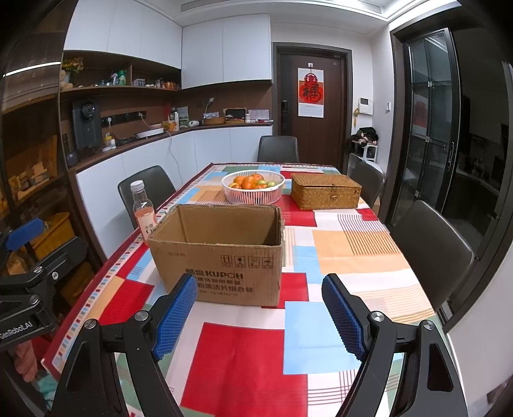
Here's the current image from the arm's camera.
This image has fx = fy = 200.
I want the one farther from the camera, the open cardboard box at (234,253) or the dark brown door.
The dark brown door

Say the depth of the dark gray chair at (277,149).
1793mm

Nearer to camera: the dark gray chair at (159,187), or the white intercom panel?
The dark gray chair

